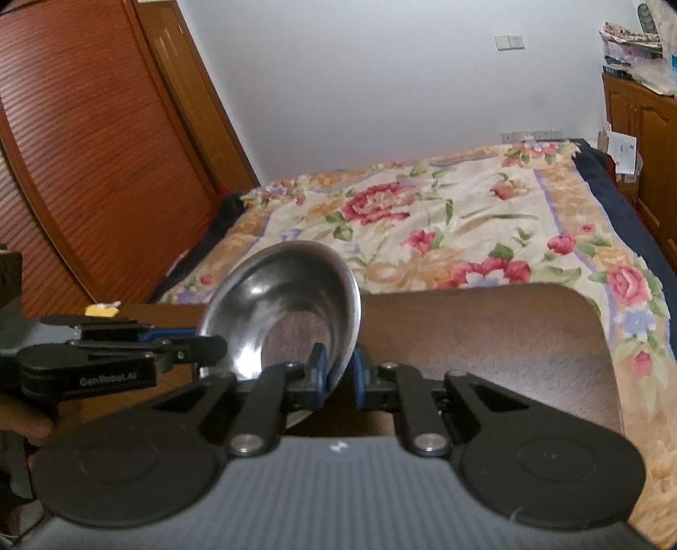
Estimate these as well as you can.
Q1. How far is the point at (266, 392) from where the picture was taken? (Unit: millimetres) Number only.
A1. 83

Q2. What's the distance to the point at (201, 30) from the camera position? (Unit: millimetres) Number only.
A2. 1510

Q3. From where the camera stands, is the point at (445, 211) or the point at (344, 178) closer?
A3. point at (445, 211)

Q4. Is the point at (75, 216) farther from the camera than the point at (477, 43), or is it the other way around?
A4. point at (477, 43)

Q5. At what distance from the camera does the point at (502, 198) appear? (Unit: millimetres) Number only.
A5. 789

